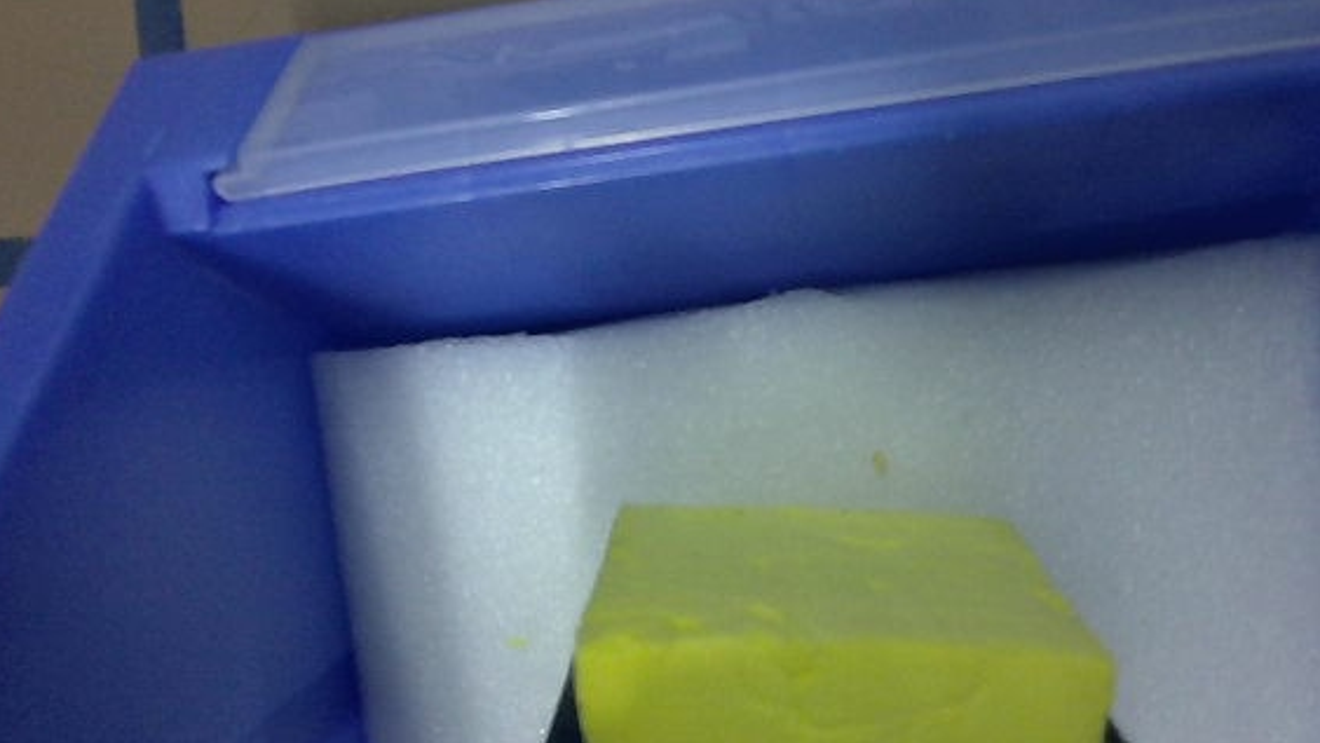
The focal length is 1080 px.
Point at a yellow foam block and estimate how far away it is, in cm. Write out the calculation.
Location: (821, 692)
Endpoints: (577, 690), (1112, 690)
Size in the image = 1112 - 577 = 535 px
True size: about 6.5 cm
Distance = focal length * true size / size in the image = 1080 * 6.5 / 535 = 13.1 cm
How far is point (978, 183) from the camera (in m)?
0.169
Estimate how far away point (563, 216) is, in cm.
16.8
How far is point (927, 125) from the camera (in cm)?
15.5
